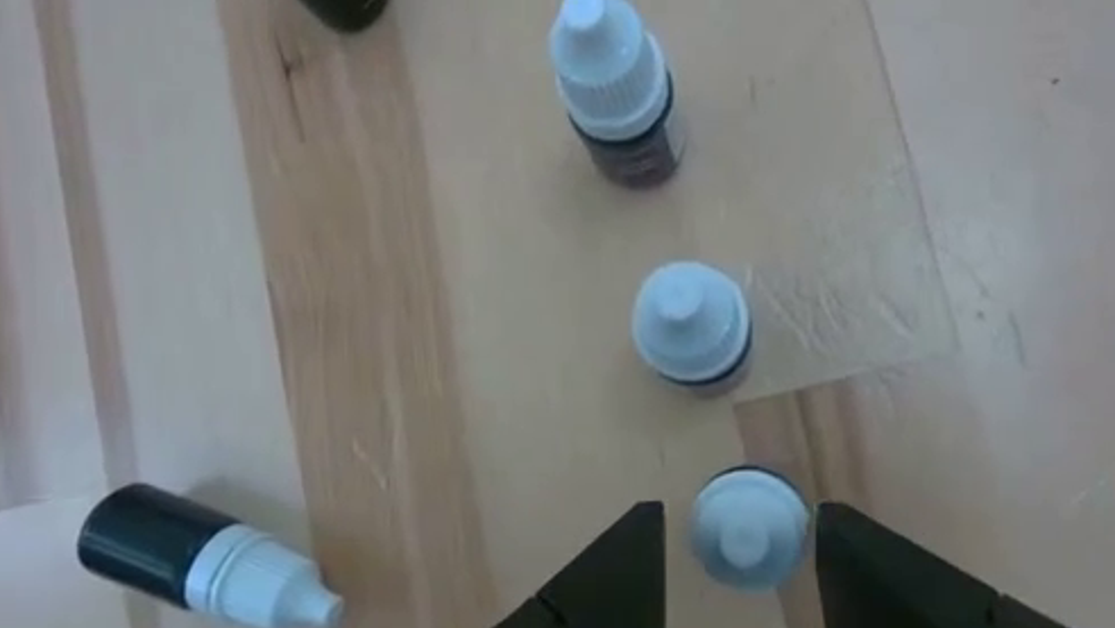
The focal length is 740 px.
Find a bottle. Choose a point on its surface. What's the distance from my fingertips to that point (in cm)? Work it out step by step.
Where the fingertips would meet: pixel (741, 529), depth ≈ 10.9 cm
Bottle: pixel (615, 80), depth ≈ 10.7 cm
Forward = object depth − fingertip depth = 10.7 − 10.9 = -0.2 cm
Right of the fingertips ≈ -1.9 cm
Down from the fingertips ≈ -6.6 cm
Distance = √(forward² + right² + down²) = √((-0.2)² + (-1.9)² + (-6.6)²) = 6.9 cm
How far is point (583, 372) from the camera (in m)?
0.145
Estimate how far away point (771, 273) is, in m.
0.142
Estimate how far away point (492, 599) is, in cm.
14.5
